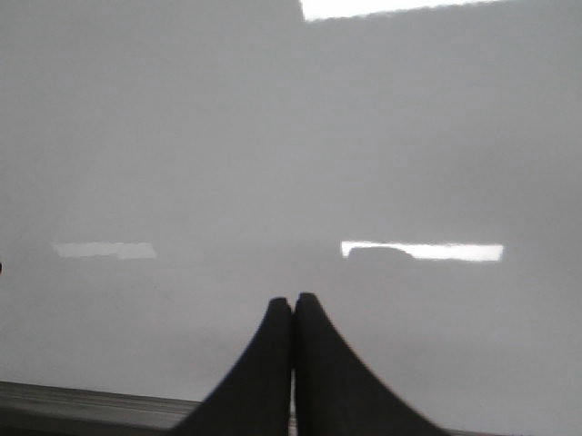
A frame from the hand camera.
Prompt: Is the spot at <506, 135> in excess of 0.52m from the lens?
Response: No

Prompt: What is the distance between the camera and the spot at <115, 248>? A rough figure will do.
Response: Somewhere near 31cm.

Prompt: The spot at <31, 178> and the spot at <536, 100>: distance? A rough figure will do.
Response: Around 34cm.

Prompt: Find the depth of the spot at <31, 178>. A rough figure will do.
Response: Looks like 33cm.

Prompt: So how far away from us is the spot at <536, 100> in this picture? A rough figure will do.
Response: Depth: 26cm.

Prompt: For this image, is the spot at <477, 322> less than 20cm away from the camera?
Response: No

